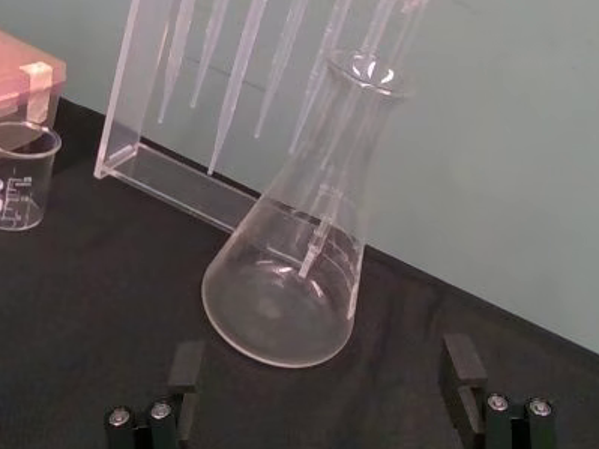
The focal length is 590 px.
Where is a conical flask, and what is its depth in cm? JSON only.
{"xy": [278, 292], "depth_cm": 29.9}
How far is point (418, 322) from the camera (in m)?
0.366
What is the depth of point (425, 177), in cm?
65.0
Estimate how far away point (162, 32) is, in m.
0.377
